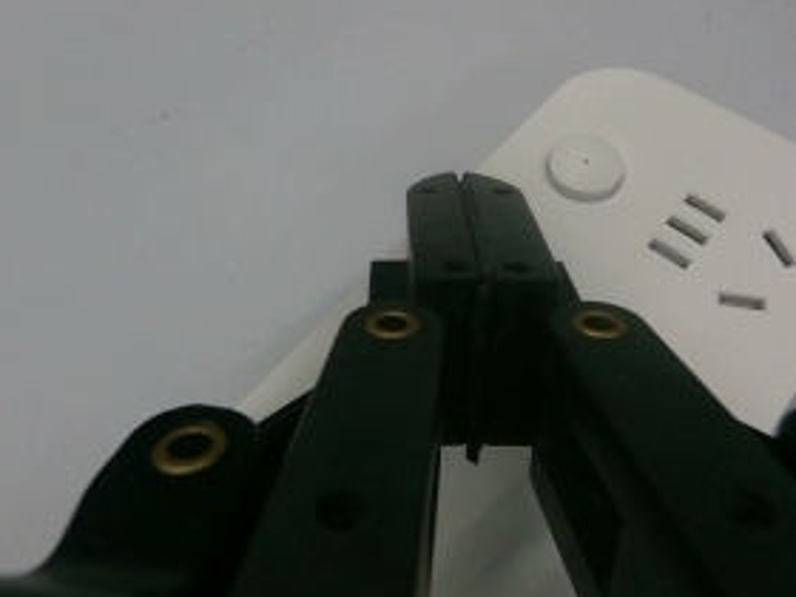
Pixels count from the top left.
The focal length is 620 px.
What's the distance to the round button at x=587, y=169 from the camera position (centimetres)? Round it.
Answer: Around 12cm
